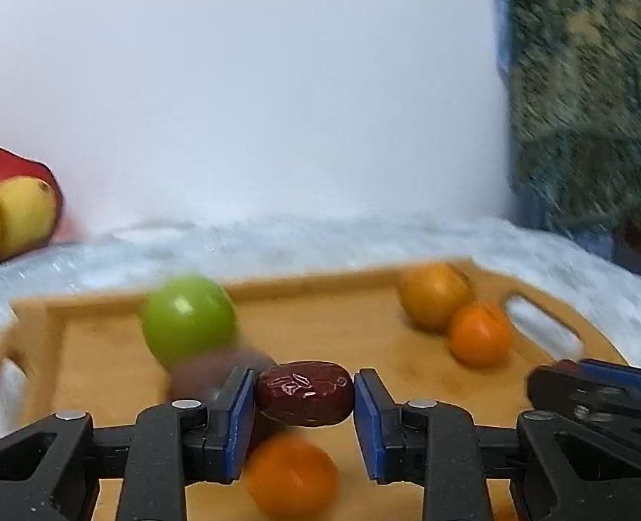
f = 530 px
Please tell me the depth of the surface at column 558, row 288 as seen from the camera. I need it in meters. 0.49 m
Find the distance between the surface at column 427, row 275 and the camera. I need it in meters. 0.36 m
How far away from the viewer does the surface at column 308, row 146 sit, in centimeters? 78 cm
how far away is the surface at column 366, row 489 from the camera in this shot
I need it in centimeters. 23 cm
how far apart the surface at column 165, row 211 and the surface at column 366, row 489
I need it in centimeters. 59 cm
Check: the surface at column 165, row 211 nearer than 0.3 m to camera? no
